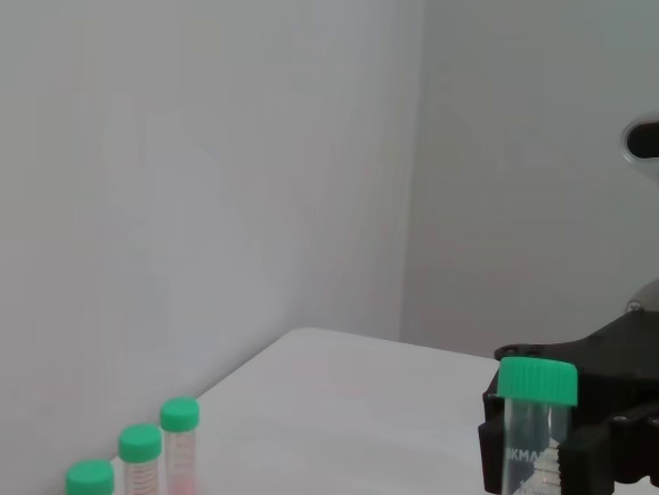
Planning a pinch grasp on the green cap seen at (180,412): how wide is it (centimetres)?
2.2 centimetres.
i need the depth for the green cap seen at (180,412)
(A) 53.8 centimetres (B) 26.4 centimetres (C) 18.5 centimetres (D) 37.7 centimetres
D
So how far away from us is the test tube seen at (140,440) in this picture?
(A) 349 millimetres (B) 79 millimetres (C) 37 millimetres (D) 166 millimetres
A
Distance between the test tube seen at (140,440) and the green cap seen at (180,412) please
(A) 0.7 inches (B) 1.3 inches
B
